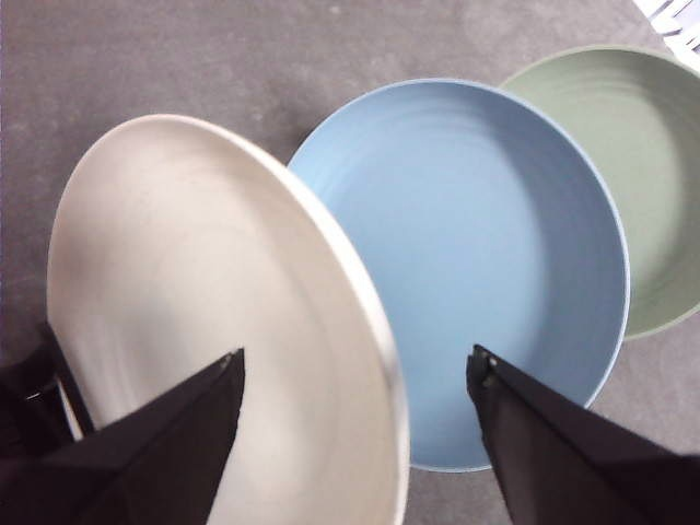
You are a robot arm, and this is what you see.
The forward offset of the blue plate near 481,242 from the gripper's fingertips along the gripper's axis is 13.1 cm.
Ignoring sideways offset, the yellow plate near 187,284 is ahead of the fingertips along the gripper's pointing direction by 8.1 cm.
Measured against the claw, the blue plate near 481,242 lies right.
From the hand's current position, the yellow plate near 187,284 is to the left.
